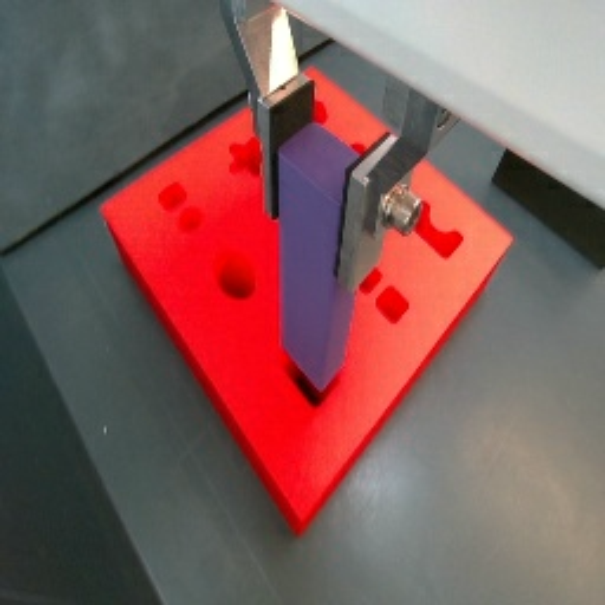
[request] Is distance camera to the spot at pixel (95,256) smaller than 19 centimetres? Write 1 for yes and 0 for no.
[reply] 0
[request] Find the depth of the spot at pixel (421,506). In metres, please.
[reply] approximately 0.247 metres
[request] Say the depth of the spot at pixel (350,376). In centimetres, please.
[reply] approximately 23.1 centimetres
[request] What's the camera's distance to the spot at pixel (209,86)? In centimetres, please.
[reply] approximately 39.8 centimetres
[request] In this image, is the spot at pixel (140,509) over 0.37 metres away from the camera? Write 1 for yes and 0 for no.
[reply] 0
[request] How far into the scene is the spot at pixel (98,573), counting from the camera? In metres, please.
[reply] approximately 0.191 metres
